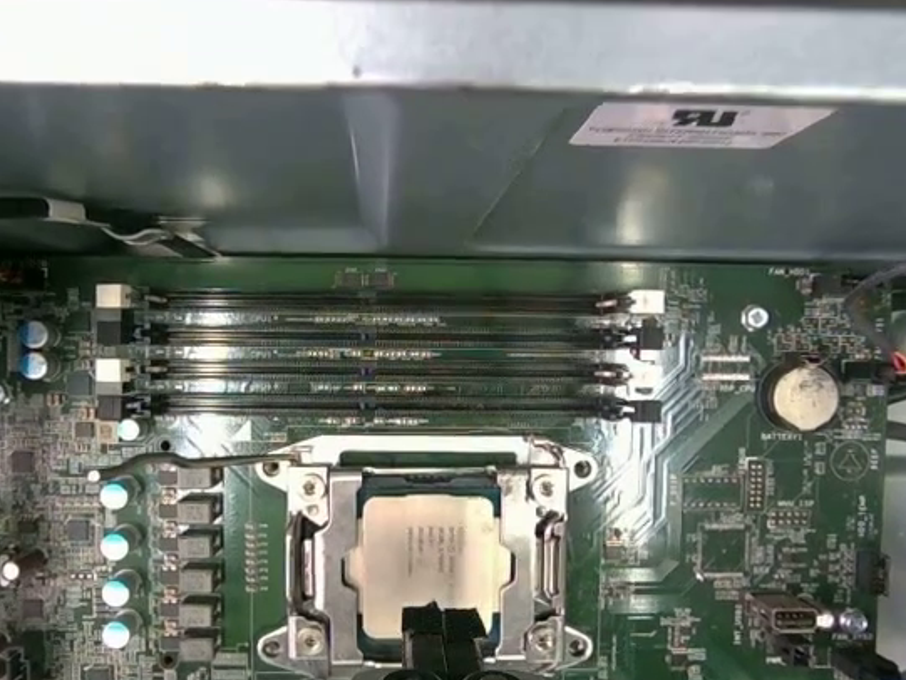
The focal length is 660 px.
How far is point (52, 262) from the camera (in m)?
0.199
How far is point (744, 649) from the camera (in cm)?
21.0
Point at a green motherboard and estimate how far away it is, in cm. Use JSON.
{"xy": [702, 476], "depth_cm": 20.7}
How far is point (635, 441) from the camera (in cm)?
20.6
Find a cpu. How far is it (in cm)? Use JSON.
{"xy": [426, 550], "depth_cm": 19.7}
